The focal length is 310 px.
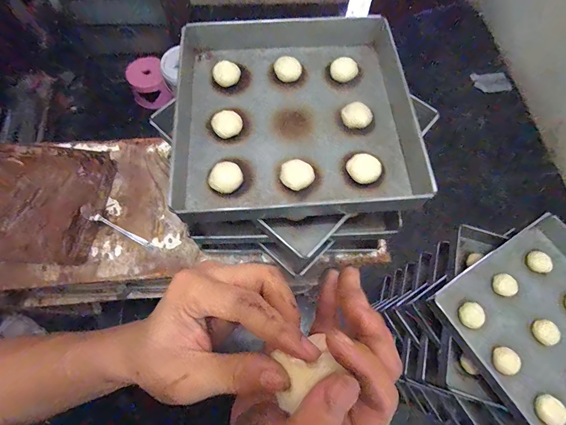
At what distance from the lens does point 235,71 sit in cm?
59.9

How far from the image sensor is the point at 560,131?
171.8 centimetres

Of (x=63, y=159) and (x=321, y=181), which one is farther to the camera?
(x=63, y=159)

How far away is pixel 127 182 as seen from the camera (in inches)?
31.58

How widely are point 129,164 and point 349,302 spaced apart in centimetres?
79.4

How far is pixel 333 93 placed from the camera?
63.2cm

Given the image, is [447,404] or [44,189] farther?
[447,404]

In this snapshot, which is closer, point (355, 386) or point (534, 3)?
point (355, 386)

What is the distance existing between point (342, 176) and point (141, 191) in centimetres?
53.4

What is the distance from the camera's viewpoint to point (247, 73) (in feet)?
2.047

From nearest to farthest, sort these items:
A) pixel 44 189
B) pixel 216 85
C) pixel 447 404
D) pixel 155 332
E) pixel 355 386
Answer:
pixel 355 386
pixel 155 332
pixel 216 85
pixel 44 189
pixel 447 404

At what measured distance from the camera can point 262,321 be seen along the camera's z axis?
0.179m

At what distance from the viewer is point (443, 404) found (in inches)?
40.99

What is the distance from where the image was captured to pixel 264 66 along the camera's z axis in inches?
24.78

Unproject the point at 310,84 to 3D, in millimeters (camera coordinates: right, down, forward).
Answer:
(57, -263, 632)

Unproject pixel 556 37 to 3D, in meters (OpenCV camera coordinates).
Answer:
(1.461, -0.931, 1.642)

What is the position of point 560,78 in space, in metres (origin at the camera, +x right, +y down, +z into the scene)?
(1.516, -0.733, 1.683)

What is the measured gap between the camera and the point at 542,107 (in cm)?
178.6

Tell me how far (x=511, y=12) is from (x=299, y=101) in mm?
1925

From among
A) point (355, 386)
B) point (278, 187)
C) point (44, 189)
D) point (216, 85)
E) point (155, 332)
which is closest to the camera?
point (355, 386)

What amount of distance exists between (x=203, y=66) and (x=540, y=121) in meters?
2.030

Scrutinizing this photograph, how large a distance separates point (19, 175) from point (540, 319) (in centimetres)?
131.5

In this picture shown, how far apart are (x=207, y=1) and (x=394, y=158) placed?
6.123ft
